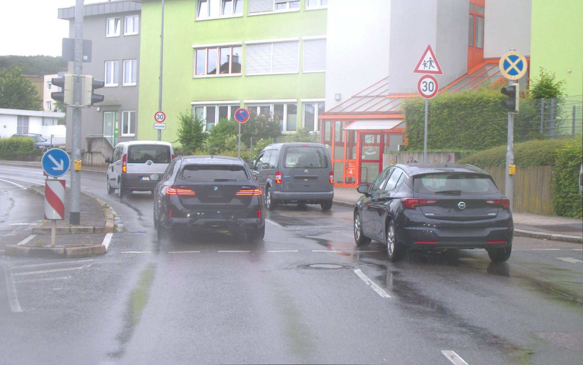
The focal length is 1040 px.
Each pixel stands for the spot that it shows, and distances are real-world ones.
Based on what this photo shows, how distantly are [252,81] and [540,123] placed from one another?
28.7 meters

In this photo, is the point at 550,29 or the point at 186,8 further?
the point at 186,8

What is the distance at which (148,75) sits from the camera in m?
66.3

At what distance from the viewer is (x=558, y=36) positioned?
39931 mm

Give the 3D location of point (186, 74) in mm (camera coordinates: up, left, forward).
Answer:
(6002, 5985, 60356)

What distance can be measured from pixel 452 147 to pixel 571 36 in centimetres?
1015

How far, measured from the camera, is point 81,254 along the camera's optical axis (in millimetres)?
15470

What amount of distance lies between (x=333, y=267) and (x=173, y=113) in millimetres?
39461

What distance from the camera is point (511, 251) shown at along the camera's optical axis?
573 inches

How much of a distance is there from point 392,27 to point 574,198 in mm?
25135

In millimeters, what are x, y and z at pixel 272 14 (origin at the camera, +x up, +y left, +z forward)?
(8816, 925, 56178)

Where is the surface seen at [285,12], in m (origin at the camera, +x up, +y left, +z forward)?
(8.84, 0.22, 55.63)

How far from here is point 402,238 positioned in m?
15.1

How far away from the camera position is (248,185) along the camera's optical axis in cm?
1742

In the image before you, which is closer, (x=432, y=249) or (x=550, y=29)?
(x=432, y=249)

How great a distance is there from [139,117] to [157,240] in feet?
166

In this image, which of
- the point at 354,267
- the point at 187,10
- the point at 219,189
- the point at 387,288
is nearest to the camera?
the point at 387,288

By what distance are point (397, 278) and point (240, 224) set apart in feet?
12.6

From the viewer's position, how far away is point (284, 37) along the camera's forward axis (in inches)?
2188

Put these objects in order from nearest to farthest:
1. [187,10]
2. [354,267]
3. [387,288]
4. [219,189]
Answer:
[387,288] < [354,267] < [219,189] < [187,10]

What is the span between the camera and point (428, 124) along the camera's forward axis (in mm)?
33912

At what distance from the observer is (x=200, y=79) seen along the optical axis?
5954 centimetres
